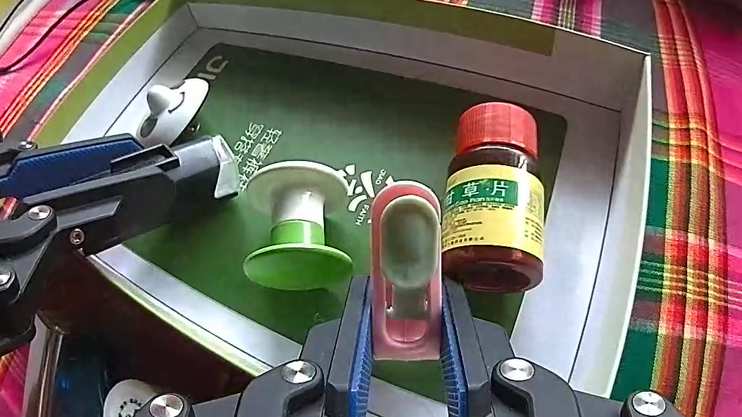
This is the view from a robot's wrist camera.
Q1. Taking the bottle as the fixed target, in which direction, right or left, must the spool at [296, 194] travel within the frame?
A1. right

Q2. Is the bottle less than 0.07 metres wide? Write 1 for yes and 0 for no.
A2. 1

